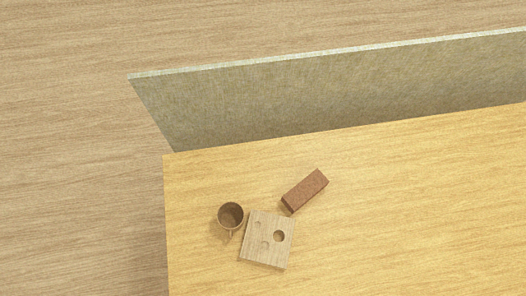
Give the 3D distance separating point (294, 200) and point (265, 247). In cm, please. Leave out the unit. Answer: 19.4
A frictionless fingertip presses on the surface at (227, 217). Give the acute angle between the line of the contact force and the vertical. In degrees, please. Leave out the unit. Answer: 1
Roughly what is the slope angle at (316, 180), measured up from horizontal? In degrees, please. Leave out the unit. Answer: 0
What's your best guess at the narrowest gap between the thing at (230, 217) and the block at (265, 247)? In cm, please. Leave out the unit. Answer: 1.4
